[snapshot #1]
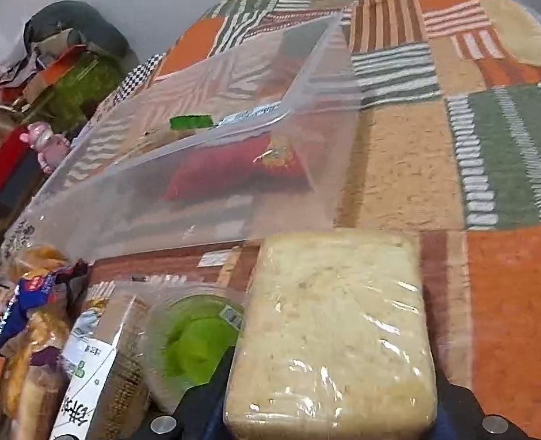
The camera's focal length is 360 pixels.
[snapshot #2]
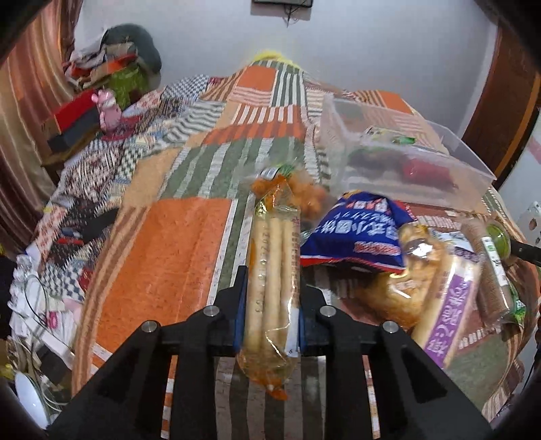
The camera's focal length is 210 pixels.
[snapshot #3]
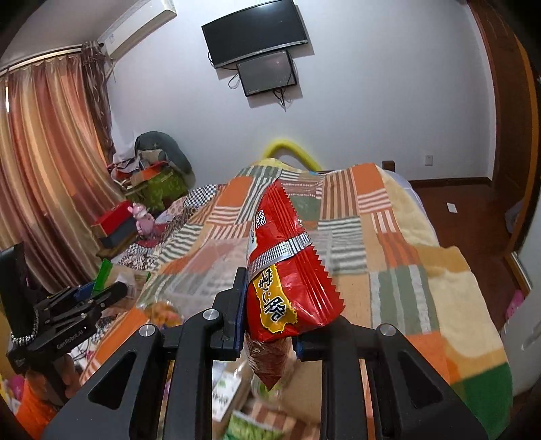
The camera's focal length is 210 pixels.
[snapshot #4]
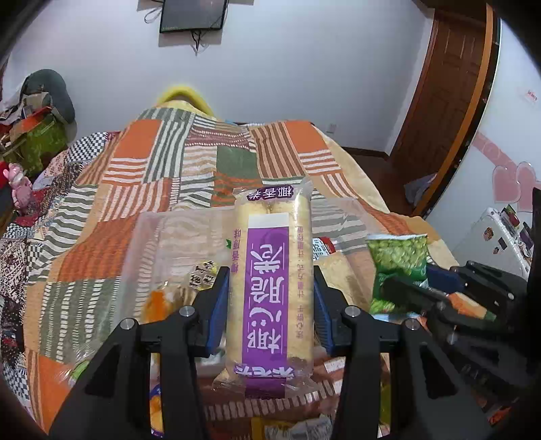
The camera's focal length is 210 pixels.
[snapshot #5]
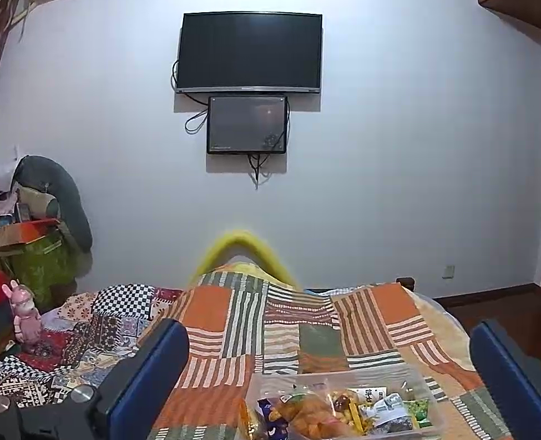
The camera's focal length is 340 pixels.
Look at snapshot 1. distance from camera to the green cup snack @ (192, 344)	12.1 cm
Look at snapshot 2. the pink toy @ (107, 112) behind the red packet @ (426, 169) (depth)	40.8 cm
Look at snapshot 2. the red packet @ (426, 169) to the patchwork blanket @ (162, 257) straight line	28.7 cm
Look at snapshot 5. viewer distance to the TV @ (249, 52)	154.6 cm
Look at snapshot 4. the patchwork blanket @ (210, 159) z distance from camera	45.9 cm
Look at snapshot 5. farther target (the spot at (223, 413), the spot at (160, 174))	the spot at (160, 174)
